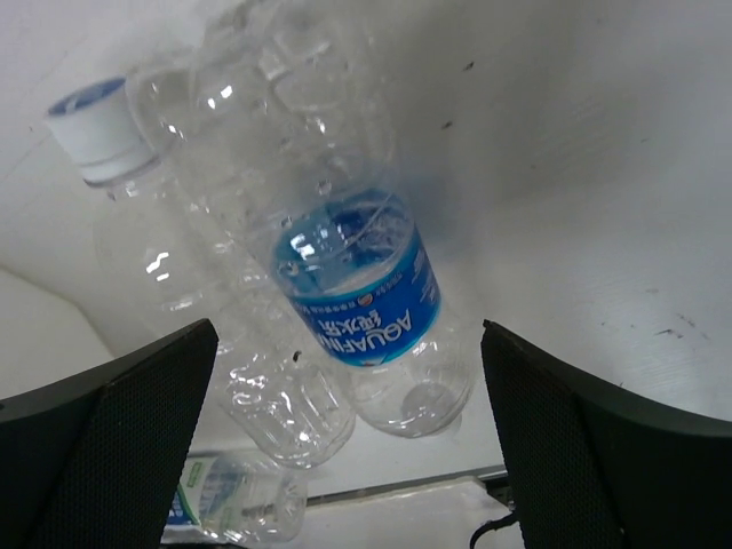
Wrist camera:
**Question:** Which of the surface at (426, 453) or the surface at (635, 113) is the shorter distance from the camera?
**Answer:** the surface at (635, 113)

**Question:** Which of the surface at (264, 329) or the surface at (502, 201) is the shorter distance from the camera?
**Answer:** the surface at (502, 201)

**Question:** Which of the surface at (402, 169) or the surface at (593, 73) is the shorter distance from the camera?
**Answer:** the surface at (593, 73)

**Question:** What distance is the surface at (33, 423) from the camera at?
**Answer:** 7cm

